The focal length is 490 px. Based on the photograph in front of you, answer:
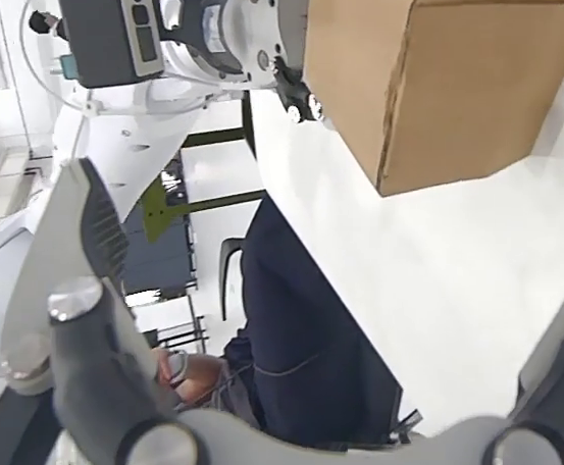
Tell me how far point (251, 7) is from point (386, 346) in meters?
0.31

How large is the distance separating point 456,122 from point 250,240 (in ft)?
2.16

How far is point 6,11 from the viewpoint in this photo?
588.8 cm

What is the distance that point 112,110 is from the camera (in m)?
0.39

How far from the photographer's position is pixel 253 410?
38.60 inches

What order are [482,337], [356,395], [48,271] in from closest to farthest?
[48,271], [482,337], [356,395]

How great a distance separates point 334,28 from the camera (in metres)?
0.19

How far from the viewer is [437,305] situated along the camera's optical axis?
0.34 m

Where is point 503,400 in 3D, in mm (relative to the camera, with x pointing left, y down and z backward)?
(-128, 100, -290)

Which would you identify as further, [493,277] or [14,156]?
[14,156]

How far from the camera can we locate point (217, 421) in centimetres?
7.0

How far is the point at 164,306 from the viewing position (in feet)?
21.08

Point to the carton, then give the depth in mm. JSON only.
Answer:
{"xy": [442, 50], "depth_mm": 149}

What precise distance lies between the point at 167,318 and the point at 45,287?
6.42 m

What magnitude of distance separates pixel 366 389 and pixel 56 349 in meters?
0.81

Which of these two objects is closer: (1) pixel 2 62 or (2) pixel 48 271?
(2) pixel 48 271

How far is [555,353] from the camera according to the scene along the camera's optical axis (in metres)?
0.07

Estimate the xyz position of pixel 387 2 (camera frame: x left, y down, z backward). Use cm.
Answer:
(-3.2, -7.5, -14.6)
